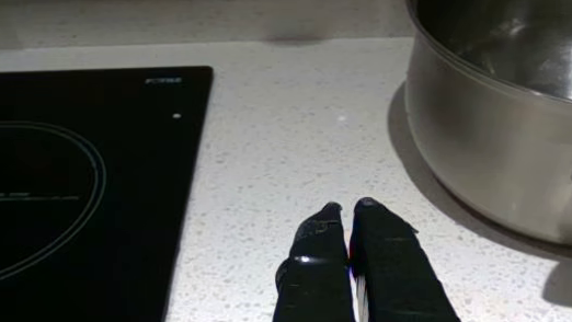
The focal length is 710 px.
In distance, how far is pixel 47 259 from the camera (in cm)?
39.6

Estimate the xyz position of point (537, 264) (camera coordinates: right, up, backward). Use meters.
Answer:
(0.134, -0.055, -0.369)

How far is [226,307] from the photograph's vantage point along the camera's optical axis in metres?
0.362

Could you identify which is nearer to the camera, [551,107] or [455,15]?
[551,107]

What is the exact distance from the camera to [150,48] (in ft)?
1.877

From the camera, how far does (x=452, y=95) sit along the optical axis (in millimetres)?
358

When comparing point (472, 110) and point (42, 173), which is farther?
point (42, 173)

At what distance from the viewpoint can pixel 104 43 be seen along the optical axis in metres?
0.590

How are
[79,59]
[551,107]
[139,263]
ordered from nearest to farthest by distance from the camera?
[551,107], [139,263], [79,59]

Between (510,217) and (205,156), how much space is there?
19.4 cm

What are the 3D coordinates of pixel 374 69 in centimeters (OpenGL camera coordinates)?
(6.3, 6.4, -51.7)

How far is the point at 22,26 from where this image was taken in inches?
23.90

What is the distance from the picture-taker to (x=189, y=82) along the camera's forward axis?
0.524m

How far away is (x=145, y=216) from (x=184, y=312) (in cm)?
7.8

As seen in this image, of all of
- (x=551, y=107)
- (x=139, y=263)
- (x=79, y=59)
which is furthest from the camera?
(x=79, y=59)

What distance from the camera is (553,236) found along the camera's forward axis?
36.4cm

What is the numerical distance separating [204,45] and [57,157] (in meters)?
0.159

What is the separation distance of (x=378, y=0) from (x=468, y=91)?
258mm

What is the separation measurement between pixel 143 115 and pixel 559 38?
0.280 m

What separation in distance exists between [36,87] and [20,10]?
0.422 ft

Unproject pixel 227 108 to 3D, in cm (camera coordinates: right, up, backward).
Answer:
(-4.0, 3.4, -49.6)

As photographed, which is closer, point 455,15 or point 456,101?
point 456,101

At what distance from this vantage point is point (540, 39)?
1.536 feet
